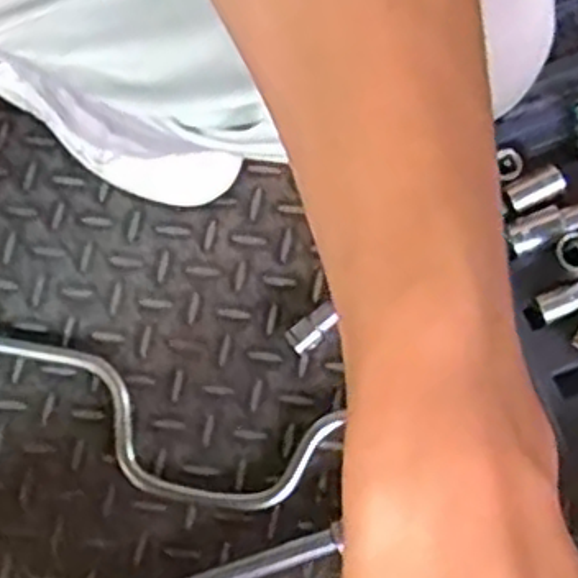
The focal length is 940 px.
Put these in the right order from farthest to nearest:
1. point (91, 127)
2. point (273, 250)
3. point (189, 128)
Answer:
point (273, 250) → point (91, 127) → point (189, 128)

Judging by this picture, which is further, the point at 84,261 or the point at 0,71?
the point at 84,261

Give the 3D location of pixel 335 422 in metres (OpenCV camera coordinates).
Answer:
(0.032, 0.091, 0.636)

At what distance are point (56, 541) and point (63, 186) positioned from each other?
251mm

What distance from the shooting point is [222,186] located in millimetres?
691

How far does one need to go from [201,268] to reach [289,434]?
136 mm

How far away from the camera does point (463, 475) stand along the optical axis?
0.183 m

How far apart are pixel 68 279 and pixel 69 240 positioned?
0.096 feet

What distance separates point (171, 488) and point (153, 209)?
0.201 metres

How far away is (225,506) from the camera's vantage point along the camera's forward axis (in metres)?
0.630

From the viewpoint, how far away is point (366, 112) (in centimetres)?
21.6

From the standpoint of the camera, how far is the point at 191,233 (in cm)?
69.2

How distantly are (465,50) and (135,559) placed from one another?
0.483 meters

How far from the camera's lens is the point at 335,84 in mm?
222

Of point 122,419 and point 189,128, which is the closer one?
point 189,128

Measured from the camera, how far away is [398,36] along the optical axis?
217 millimetres

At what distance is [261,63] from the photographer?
10.13 inches

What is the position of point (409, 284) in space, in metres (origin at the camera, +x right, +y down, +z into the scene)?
(0.026, -0.001, 0.201)

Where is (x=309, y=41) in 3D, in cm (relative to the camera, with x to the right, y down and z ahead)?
(0.5, -5.9, 22.8)

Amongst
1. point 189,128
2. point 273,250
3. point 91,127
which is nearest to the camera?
point 189,128

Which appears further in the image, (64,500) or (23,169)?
(23,169)

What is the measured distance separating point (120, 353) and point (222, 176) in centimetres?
14.4

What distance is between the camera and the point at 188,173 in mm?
677
